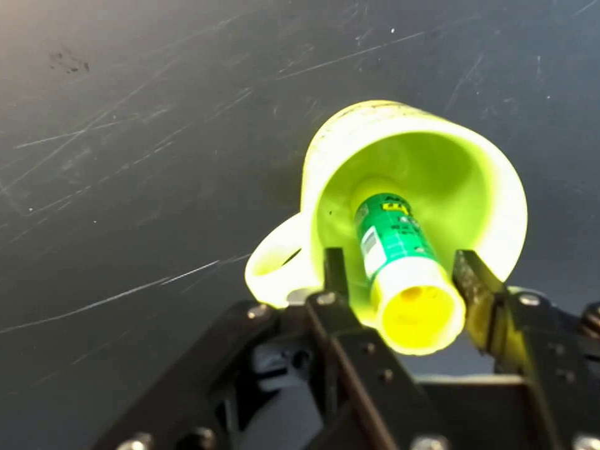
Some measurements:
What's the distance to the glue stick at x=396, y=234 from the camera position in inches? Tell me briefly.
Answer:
7.0 in, roughly.
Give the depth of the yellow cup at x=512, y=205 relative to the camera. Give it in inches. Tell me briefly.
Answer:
Somewhere near 6.6 in.
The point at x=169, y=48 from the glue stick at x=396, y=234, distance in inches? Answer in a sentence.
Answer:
I'd say 6.0 in.
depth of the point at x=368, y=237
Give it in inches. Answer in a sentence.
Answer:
The point at x=368, y=237 sits about 7.5 in away.
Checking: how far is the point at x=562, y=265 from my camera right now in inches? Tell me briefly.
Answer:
Around 11.1 in.
